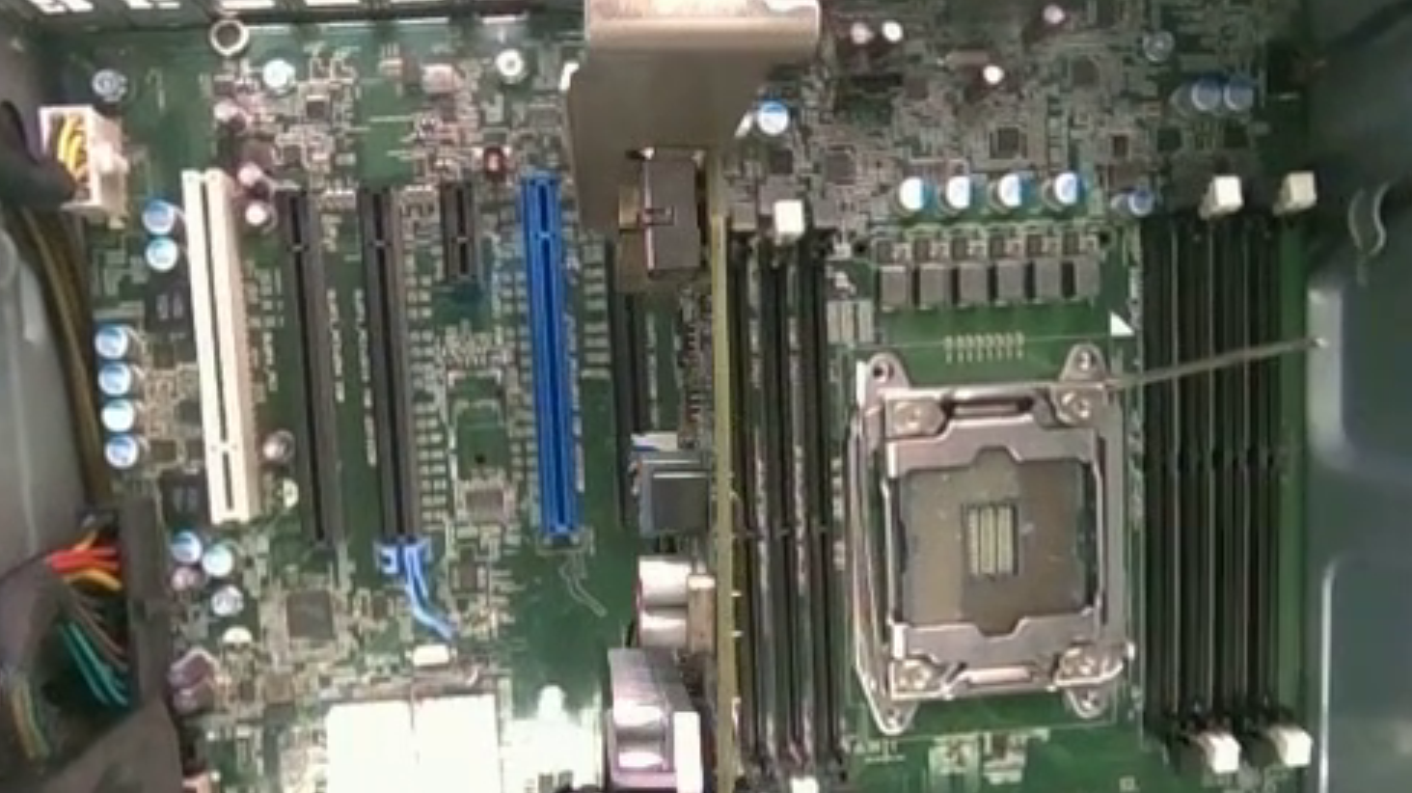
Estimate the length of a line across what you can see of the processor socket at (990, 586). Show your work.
Real size ~ 8.3 cm
Opposite edges: (981, 387), (995, 694)
Size in pixels = sqrt((995 - 981)**2 + (694 - 387)**2) = 307 px
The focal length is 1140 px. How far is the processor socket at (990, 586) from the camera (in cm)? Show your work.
Distance = focal length * real size / size in pixels = 1140 * 8.3 / 307 = 30.8 cm
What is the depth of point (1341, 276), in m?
0.300
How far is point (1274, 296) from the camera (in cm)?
30.4
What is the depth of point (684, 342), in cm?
29.8
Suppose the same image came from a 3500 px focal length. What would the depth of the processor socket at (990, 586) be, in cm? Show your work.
Distance = focal length * real size / size in pixels = 3500 * 8.3 / 307 = 94.6 cm
